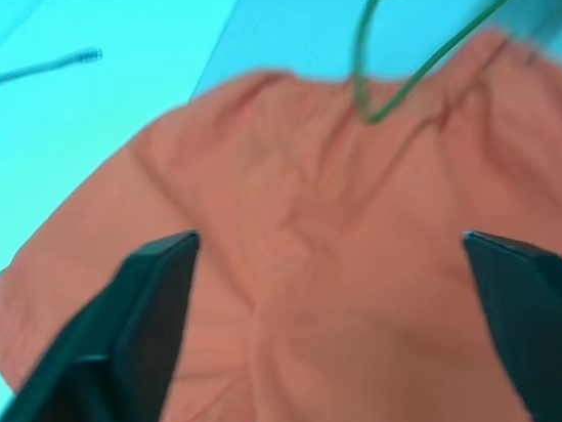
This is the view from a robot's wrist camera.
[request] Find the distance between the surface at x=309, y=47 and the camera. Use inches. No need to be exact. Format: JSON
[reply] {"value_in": 17}
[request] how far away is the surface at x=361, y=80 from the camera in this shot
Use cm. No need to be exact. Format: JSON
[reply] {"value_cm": 35}
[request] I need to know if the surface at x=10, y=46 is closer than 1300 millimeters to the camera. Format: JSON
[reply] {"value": true}
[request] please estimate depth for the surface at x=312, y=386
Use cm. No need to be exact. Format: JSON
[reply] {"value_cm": 20}
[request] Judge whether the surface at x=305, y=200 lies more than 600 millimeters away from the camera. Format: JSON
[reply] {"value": false}
